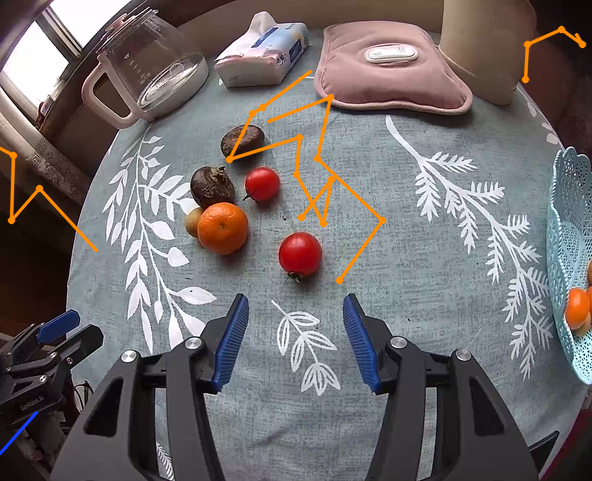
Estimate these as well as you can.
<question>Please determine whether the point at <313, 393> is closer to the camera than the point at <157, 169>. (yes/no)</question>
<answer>yes</answer>
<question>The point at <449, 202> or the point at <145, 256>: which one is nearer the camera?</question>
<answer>the point at <449, 202></answer>
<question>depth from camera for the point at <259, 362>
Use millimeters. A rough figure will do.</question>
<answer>149 mm</answer>
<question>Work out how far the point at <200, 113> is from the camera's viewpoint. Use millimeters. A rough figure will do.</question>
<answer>256 mm</answer>
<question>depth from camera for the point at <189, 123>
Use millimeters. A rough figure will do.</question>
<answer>253 mm</answer>
